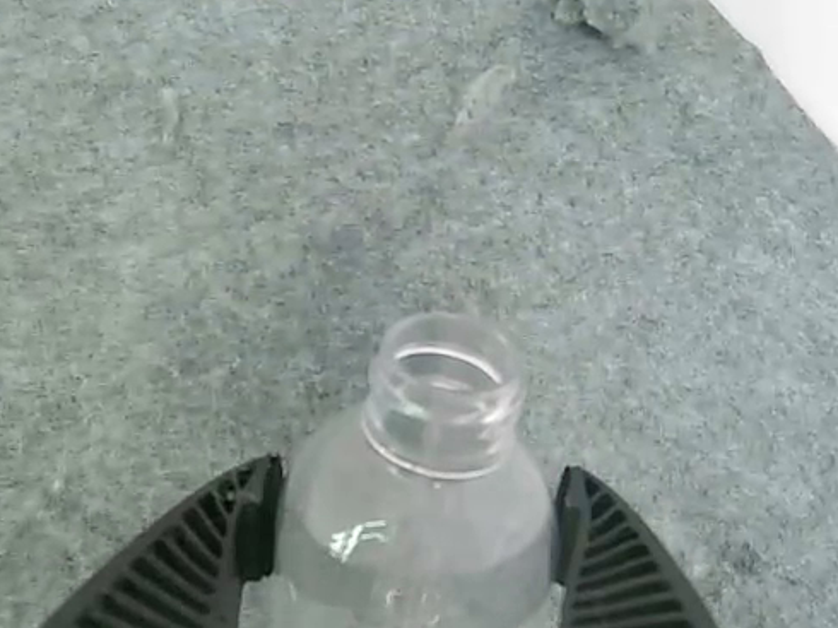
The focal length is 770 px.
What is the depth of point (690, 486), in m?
0.310
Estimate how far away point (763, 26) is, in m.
0.435
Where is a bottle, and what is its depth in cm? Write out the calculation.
Position in the image: (414, 550)
Endpoints: (278, 534), (552, 549)
Size in the image = √((552 - 278)² + (549 - 534)²) = 274 px
True size ≈ 4.5 cm
Depth = focal length · true size / size in the image = 770 · 4.5 / 274 = 12.6 cm
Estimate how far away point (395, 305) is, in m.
0.308
